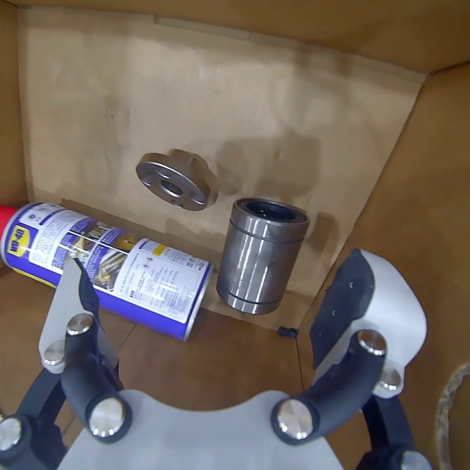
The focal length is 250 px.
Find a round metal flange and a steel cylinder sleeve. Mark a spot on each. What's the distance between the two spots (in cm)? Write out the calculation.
Round metal flange: at (175, 180), depth: about 16.6 cm
Steel cylinder sleeve: at (259, 255), depth: about 15.7 cm
Gap across the image: about 7.4 cm
Depth gap = 16.6 - 15.7 = 0.9 cm
Total distance = sqrt(gap across the image^2 + depth gap^2) = sqrt(7.4^2 + 0.9^2) = 7.5 cm
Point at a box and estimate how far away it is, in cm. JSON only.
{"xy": [222, 103], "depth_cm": 16.8}
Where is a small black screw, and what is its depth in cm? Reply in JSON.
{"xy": [285, 333], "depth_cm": 23.5}
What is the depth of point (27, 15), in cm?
16.5
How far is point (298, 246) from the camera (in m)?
0.161
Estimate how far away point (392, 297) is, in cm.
7.4
